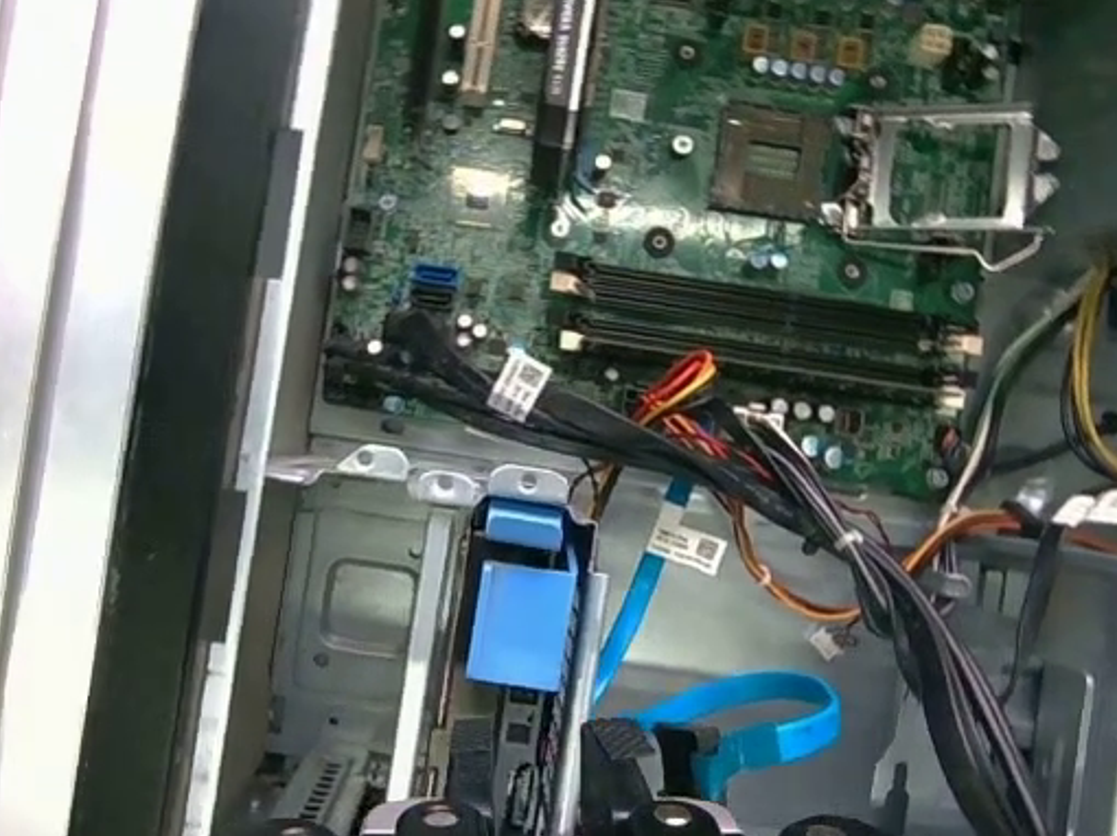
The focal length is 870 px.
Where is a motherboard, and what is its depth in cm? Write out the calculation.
Position in the image: (677, 121)
Edges: (367, 101), (1024, 210)
Size in the image = √((1024 − 367)² + (210 − 101)²) = 666 px
Real size ≈ 24.4 cm
Distance from the camera = focal length × real size / size in the image = 870 × 24.4 / 666 = 31.9 cm
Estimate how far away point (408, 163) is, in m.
0.334
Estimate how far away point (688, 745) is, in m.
0.158
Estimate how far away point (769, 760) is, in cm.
16.8
